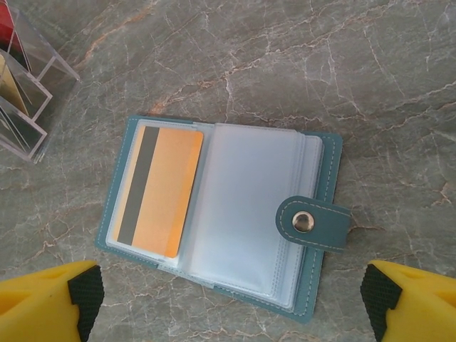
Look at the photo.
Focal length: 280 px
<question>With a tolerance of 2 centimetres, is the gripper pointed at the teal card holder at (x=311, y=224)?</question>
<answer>No</answer>
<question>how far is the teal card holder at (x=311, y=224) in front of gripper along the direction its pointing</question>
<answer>3.5 centimetres</answer>
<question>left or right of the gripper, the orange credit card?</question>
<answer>Left</answer>
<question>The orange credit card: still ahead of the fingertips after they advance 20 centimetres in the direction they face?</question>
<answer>No</answer>
